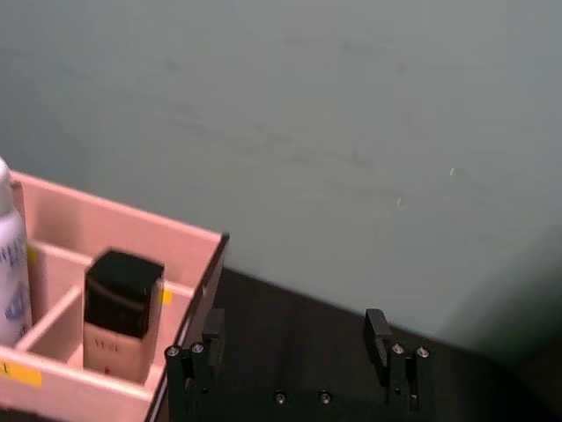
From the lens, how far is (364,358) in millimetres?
381

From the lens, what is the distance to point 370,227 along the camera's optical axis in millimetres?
410

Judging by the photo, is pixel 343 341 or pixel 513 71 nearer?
pixel 513 71

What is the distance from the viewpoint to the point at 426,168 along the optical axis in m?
0.37

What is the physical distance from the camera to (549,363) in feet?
1.42

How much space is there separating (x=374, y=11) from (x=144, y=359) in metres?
0.34

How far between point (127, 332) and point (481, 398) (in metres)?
0.39

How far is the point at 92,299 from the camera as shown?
193 mm

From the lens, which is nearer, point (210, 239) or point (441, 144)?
point (210, 239)

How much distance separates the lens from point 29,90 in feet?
1.32

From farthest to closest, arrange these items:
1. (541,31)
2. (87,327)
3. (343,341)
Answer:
(343,341) > (541,31) > (87,327)

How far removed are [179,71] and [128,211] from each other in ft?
0.59

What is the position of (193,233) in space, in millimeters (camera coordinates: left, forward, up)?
(67, 263, -17)

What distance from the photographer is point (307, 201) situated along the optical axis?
0.41 metres

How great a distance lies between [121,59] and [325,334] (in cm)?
37.8

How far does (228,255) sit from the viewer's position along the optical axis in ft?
1.52

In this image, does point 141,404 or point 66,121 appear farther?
point 66,121

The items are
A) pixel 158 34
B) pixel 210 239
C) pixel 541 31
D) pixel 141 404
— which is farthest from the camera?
pixel 158 34

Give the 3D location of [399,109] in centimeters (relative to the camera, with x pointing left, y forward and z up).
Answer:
(-11.8, 34.6, 10.1)

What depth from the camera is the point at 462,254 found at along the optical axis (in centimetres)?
40.6

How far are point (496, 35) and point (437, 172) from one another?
5.23 inches

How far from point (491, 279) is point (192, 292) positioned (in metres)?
0.37

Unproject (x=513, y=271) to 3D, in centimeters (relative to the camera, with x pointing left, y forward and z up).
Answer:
(-27.5, 40.7, -7.2)
